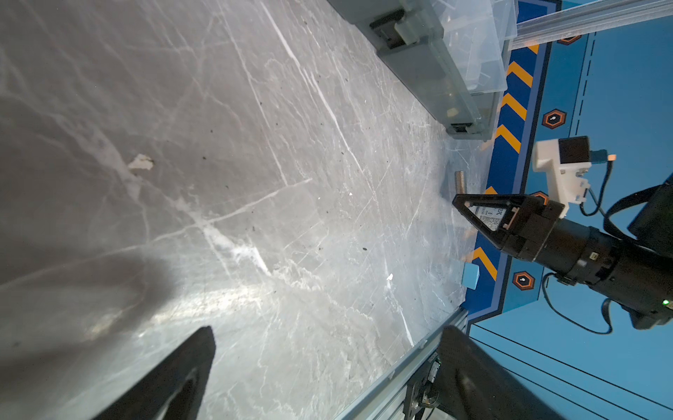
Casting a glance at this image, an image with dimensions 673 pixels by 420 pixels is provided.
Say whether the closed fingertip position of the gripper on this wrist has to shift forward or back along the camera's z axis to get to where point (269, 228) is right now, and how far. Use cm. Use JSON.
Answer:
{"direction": "forward", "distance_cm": 4.6}

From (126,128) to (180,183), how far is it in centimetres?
2.6

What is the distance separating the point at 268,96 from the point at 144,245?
8.8 centimetres

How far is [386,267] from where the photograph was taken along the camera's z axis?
260 mm

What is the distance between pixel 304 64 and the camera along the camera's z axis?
14.1cm

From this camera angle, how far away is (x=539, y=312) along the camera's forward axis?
58.7 cm

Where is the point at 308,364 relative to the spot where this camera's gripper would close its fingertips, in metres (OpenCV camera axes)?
(-0.014, 0.067, 0.093)

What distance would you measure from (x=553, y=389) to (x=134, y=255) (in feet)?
2.849

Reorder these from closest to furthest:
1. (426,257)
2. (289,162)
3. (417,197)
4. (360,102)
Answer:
(289,162), (360,102), (417,197), (426,257)

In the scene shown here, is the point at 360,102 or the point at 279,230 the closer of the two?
the point at 279,230

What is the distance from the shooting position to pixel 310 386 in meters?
0.192

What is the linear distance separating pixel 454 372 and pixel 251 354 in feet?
0.367

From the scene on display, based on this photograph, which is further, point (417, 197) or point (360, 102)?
point (417, 197)

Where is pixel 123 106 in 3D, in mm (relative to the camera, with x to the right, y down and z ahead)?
(-75, -34, 86)

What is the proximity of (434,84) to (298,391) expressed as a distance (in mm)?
263

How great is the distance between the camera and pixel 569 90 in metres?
0.581

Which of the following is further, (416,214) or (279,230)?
(416,214)

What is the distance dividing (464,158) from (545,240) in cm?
20.3

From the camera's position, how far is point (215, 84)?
10.7 centimetres

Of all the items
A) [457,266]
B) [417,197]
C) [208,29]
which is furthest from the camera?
[457,266]

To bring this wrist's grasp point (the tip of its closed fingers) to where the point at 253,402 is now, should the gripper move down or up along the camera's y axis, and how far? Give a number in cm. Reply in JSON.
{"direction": "down", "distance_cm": 6.7}

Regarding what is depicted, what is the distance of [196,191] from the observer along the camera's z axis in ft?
0.354

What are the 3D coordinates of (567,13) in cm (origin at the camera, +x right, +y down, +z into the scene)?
(57.5, -43.1, 56.4)

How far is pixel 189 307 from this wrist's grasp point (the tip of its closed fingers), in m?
0.069

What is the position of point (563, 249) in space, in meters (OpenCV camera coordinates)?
(0.255, 0.044, 0.254)

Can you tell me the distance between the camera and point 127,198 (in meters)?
0.091

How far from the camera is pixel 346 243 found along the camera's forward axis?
0.653 feet
